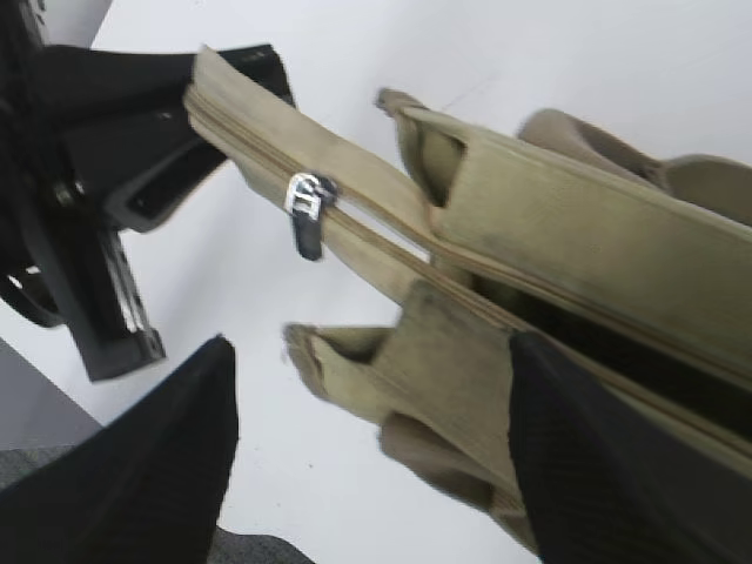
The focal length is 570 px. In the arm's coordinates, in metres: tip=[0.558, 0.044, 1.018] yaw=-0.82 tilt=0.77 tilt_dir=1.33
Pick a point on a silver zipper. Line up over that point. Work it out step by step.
Silver zipper: pixel (311, 193)
Going straight down, the gripper lands at: (564, 376)
Gap right in the image: about -0.032 m
Gap up in the image: about 0.053 m
Image right, in the arm's axes = (cos(yaw), sin(yaw)) = (cos(-0.82), sin(-0.82)) = (0.682, -0.731)
Image up, in the arm's axes = (-sin(yaw), cos(yaw)) = (0.731, 0.682)
Move = gap right * image right + gap up * image up = -0.032 * (0.682, -0.731) + 0.053 * (0.731, 0.682) = (0.017, 0.060) m
New position = tip + move = (0.558, 0.044) + (0.017, 0.060) = (0.575, 0.104) m
Distance to move = sqrt(0.017^2 + 0.060^2) = 0.062 m
Lined up before moving (within 0.02 m)? 0.062 >= 0.02, so no
